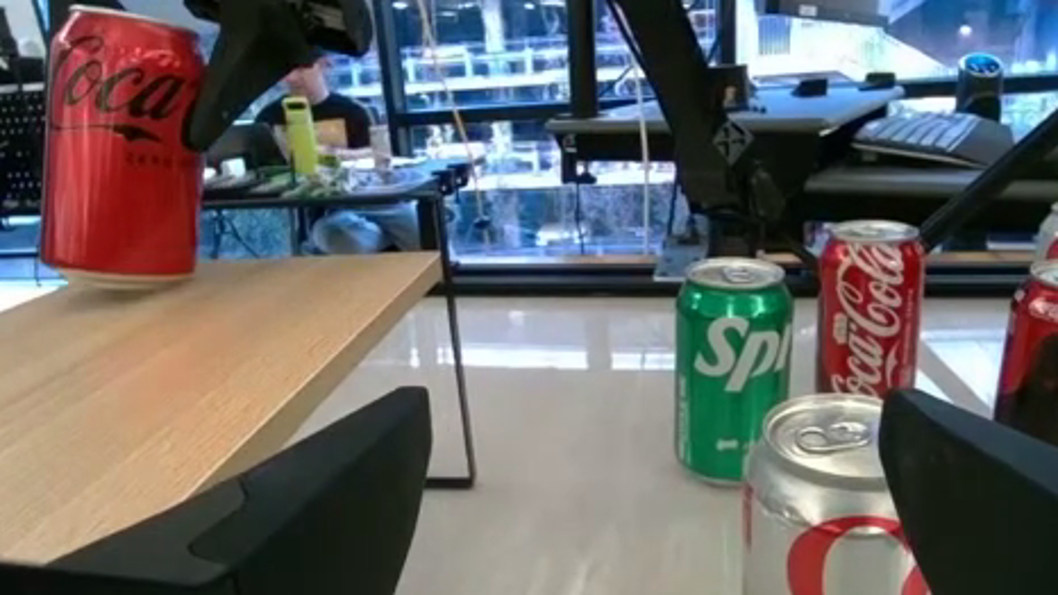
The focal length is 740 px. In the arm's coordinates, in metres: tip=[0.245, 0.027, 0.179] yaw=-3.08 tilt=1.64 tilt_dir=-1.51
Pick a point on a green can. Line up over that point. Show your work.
Green can: at (732, 323)
Where the gripper would land: below the picture
Gap right in the picture ≈ 0.073 m
Gap up in the picture ≈ 0.266 m
Picture right, in the arm's axes = (cos(yaw), sin(yaw)) = (cos(-3.08), sin(-3.08)) = (-0.998, -0.062)
Picture up, in the arm's axes = (-sin(yaw), cos(yaw)) = (0.062, -0.998)
Move = gap right × picture right + gap up × picture up = 0.073 × (-0.998, -0.062) + 0.266 × (0.062, -0.998) = (-0.056, -0.270) m
New position = tip + move = (0.245, 0.027) + (-0.056, -0.270) = (0.189, -0.243) m
Length of the move = √((-0.056)² + (-0.270)²) = 0.276 m
Lined up to begin with (within 0.02 m)? 0.276 ≥ 0.02, so no
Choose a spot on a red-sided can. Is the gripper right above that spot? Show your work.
Red-sided can: at (872, 271)
Where the gripper would land: below the picture
Gap right in the picture ≈ 0.176 m
Gap up in the picture ≈ 0.343 m
Picture right, in the arm's axes = (cos(yaw), sin(yaw)) = (cos(-3.08), sin(-3.08)) = (-0.998, -0.062)
Picture up, in the arm's axes = (-sin(yaw), cos(yaw)) = (0.062, -0.998)
Move = gap right × picture right + gap up × picture up = 0.176 × (-0.998, -0.062) + 0.343 × (0.062, -0.998) = (-0.154, -0.353) m
New position = tip + move = (0.245, 0.027) + (-0.154, -0.353) = (0.091, -0.326) m
Length of the move = √((-0.154)² + (-0.353)²) = 0.385 m
Lined up (within 0.02 m)? 0.385 ≥ 0.02, so no
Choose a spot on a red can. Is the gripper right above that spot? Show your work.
Red can: at (128, 73)
Where the gripper would land: below the picture
Gap right in the picture ≈ -0.193 m
Gap up in the picture ≈ 0.219 m
Picture right, in the arm's axes = (cos(yaw), sin(yaw)) = (cos(-3.08), sin(-3.08)) = (-0.998, -0.062)
Picture up, in the arm's axes = (-sin(yaw), cos(yaw)) = (0.062, -0.998)
Move = gap right × picture right + gap up × picture up = -0.193 × (-0.998, -0.062) + 0.219 × (0.062, -0.998) = (0.206, -0.207) m
New position = tip + move = (0.245, 0.027) + (0.206, -0.207) = (0.451, -0.180) m
Length of the move = √(0.206² + (-0.207)²) = 0.292 m
Lined up (within 0.02 m)? 0.292 ≥ 0.02, so no
